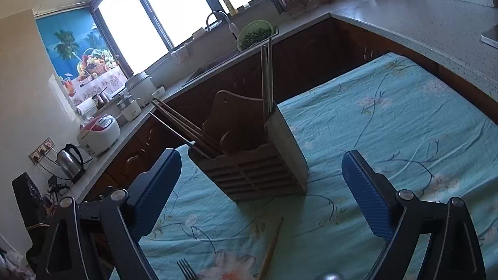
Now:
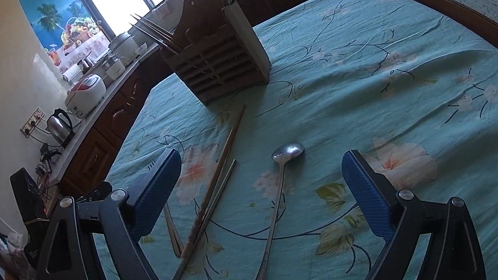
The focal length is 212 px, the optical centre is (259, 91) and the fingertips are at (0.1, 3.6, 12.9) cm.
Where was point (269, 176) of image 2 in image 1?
out of view
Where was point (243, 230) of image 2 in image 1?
out of view
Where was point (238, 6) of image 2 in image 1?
[278, 113]
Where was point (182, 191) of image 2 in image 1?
out of view
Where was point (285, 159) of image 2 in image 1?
out of view
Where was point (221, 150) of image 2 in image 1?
[258, 266]
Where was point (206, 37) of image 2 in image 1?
[243, 152]
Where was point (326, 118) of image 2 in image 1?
[366, 251]
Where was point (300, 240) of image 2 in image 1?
out of view
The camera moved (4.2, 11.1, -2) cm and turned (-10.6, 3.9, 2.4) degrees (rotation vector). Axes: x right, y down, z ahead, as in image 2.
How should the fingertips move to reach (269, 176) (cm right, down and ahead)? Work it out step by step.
In image 1: out of view, so can't triangulate
Depth by eye: about 20.3 cm
Right of the camera: about 1.0 cm
Down from the camera: about 8.6 cm
From the fingertips = (right, down, depth) - fingertips = (1.0, 8.6, 20.3) - (0.1, 3.6, 12.9) = (0.9, 5.0, 7.4) cm
Between the fingers? no
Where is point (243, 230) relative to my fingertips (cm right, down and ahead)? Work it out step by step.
In image 1: out of view, so can't triangulate
Depth by eye: about 16.6 cm
Right of the camera: about -1.5 cm
Down from the camera: about 12.9 cm
From the fingertips = (right, down, depth) - fingertips = (-1.5, 12.9, 16.6) - (0.1, 3.6, 12.9) = (-1.6, 9.3, 3.7) cm
Between the fingers? no
